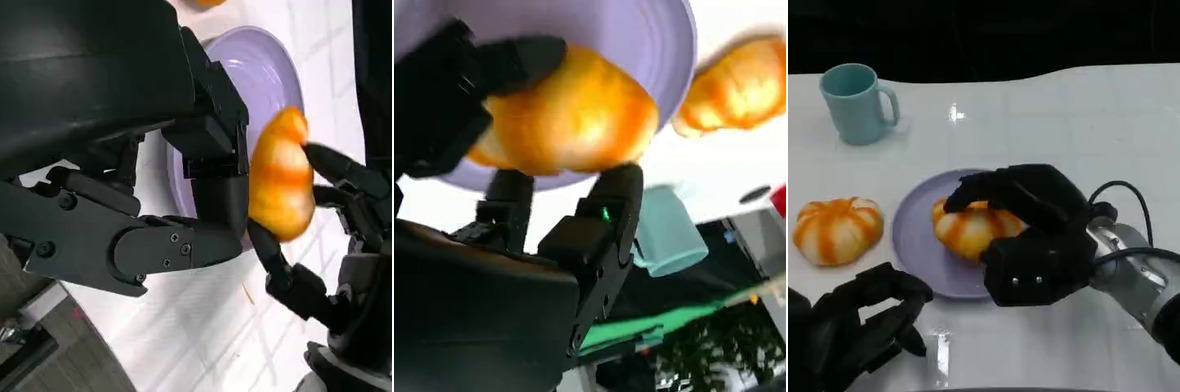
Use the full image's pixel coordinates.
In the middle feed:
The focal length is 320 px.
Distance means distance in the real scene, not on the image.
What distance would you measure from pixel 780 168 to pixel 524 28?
457mm

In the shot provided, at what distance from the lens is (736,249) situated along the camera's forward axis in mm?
1056

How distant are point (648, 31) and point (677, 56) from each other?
0.087ft

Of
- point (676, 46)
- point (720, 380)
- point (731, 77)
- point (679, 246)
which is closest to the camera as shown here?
point (676, 46)

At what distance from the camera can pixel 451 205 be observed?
30.6 cm

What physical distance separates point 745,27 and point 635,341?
4.271 feet

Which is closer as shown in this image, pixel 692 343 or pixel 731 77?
pixel 731 77

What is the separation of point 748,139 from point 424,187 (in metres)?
0.35

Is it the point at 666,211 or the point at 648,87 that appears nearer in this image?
the point at 648,87

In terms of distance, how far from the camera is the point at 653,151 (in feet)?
1.11

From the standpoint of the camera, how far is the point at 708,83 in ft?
0.82

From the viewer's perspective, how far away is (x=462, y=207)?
1.032 ft

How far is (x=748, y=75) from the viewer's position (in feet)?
0.78

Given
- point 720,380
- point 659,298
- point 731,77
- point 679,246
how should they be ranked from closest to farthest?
1. point 731,77
2. point 679,246
3. point 659,298
4. point 720,380

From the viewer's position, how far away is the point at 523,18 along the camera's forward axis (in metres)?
0.18

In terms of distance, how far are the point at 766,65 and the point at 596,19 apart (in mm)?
134

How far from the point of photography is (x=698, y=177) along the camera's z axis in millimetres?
432

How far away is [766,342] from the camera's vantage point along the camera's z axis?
12.735ft

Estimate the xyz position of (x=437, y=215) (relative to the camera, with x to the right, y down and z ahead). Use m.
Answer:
(-0.151, 0.020, 0.314)

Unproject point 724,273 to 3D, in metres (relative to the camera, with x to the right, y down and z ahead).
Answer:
(0.415, 0.242, 0.989)

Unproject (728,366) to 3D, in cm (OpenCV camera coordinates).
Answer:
(175.1, 216.0, 401.5)

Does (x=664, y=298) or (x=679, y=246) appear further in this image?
(x=664, y=298)

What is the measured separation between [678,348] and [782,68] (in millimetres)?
4561
